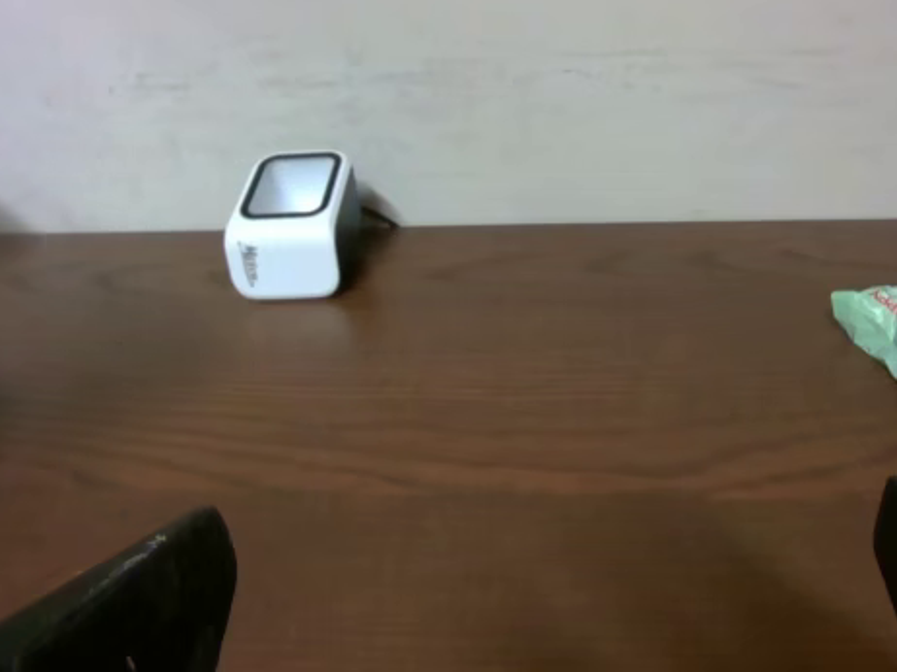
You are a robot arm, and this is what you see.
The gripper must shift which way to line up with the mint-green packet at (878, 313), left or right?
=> Right.
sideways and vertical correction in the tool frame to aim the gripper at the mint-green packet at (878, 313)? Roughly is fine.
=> Right: 22 cm; down: 9 cm.
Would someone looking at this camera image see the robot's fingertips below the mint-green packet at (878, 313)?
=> Yes.
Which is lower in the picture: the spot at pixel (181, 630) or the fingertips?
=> The spot at pixel (181, 630).
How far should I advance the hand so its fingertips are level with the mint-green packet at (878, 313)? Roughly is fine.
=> 30 cm.
